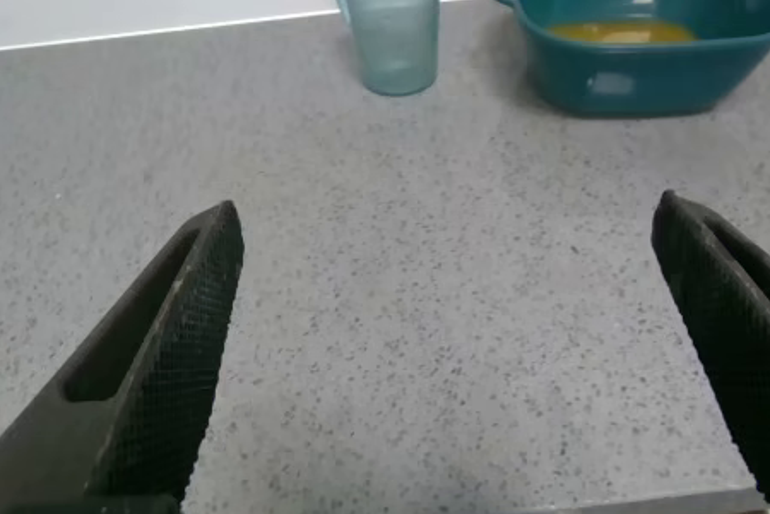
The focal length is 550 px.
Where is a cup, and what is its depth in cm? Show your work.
Location: (390, 17)
Edges: (344, 19), (438, 19)
Size in pixels = 438 - 344 = 94 px
Real size ~ 7.9 cm
Depth = focal length * real size / size in pixels = 550 * 7.9 / 94 = 46.2 cm
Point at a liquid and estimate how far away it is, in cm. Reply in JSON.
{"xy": [623, 31], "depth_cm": 53.9}
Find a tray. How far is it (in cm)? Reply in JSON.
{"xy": [726, 60], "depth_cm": 38.7}
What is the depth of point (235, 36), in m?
0.618
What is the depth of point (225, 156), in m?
0.460
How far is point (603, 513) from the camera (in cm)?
25.1
